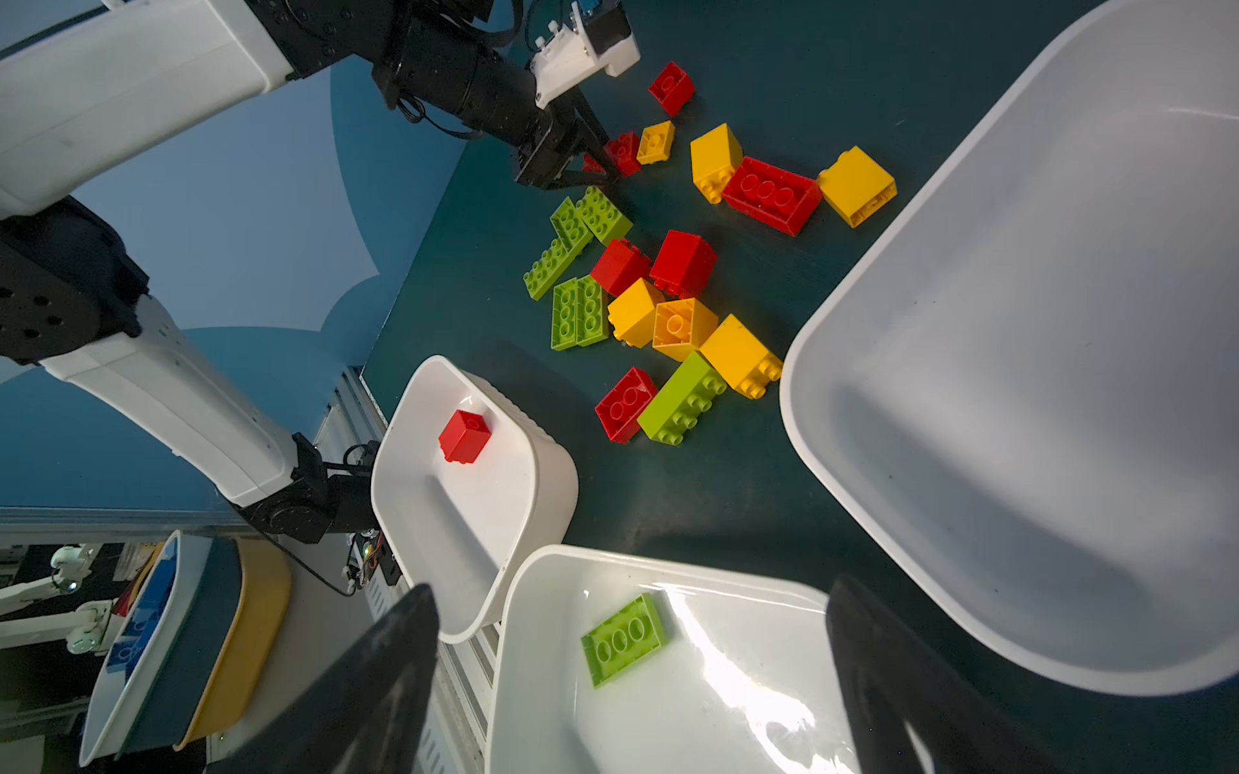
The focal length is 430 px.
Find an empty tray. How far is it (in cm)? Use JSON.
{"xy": [1005, 469], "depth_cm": 21.0}
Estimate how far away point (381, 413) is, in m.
0.64
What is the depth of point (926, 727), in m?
0.07
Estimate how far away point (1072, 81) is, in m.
0.20
